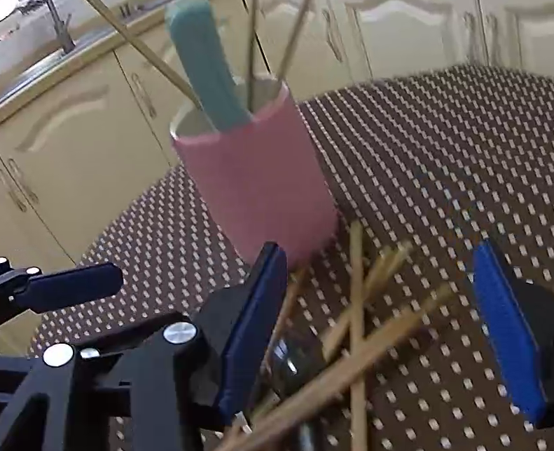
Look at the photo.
**Question:** Tell me the distance from the viewpoint to the point at [370, 219]. Answer in millimetres. Just the number.
**Answer:** 301

**Question:** In this picture, how far from the camera is the point at [151, 428]? Answer in millimetres. Just the number.
**Answer:** 63

**Question:** camera to the point at [387, 259] distance pls
Answer in millimetres. Just the number.
**Answer:** 258

**Question:** Say which is nearer to the lens: the point at [272, 258] or the point at [307, 76].
**Answer:** point at [272, 258]

**Question:** What distance separates the point at [68, 115] from the camera? Answer in millimetres. Just the number.
**Answer:** 1021

**Question:** need distance the point at [151, 428] to the point at [370, 219]
Answer in millimetres. Just the number.
**Answer:** 256

**Question:** What's the depth to the point at [141, 94]? Answer in millimetres. Just the number.
**Answer:** 1115

**Question:** I'd like to know the distance between the point at [68, 115] and the point at [387, 259]. Answer in millimetres. Just the number.
**Answer:** 1028

